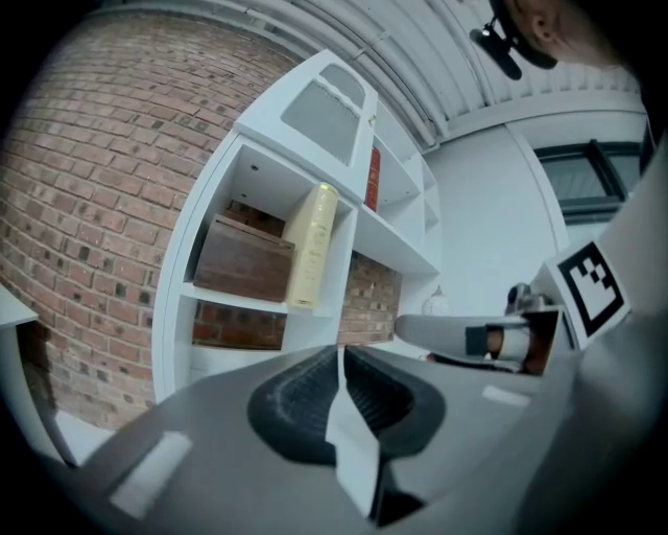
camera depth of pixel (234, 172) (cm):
25.5
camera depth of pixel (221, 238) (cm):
17.7
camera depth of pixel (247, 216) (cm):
46.5
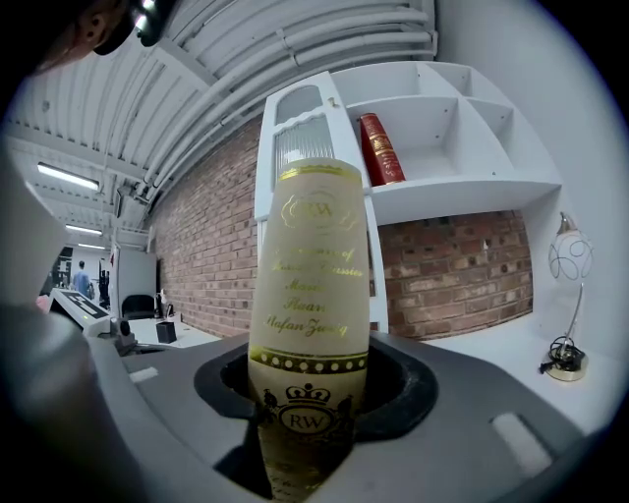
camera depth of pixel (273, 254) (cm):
7.0
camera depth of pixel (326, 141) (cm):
34.1
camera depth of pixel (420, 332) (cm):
45.7
